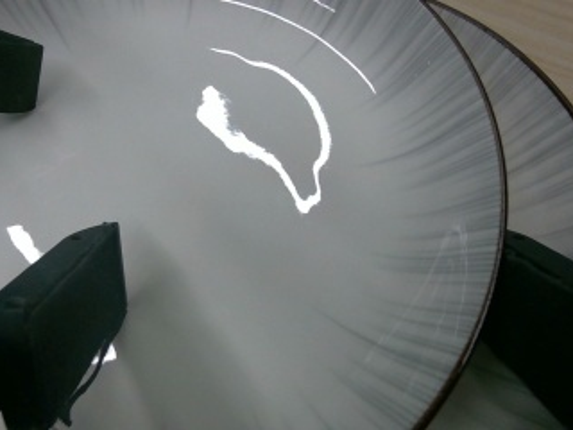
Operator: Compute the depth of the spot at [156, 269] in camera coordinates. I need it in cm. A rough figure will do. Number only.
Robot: 10
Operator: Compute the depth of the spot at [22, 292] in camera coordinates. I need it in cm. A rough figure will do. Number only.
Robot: 6
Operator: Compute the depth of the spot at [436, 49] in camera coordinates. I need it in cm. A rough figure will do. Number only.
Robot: 10
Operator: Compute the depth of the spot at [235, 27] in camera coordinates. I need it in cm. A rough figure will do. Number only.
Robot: 13
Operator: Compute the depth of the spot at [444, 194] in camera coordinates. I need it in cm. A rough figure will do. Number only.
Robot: 10
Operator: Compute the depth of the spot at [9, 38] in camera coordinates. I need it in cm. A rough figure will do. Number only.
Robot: 9
